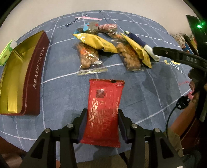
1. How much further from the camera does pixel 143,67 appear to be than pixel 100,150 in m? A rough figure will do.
about 0.05 m
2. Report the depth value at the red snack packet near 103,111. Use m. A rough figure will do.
about 0.11 m
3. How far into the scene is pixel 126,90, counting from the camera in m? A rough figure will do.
about 0.15 m
